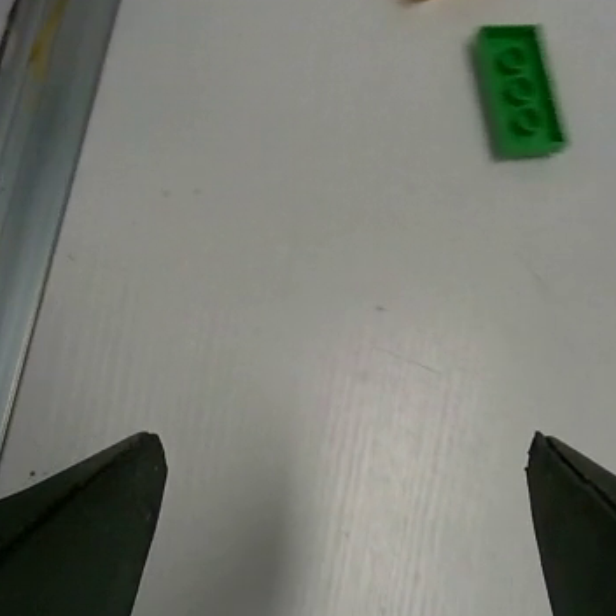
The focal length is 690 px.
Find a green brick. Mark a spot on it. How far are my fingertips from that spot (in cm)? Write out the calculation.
Where the fingertips would meet: at (344, 452), depth ≈ 14.9 cm
Green brick: at (522, 111), depth ≈ 32.2 cm
Ahead = object depth - fingertip depth = 32.2 - 14.9 = 17.3 cm
Right of the fingertips ≈ 7.7 cm
Down from the fingertips ≈ -14.2 cm
Distance = √(ahead² + right² + down²) = √(17.3² + 7.7² + (-14.2)²) = 23.7 cm
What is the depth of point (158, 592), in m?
0.258
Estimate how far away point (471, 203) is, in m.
0.318
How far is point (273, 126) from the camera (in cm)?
30.4
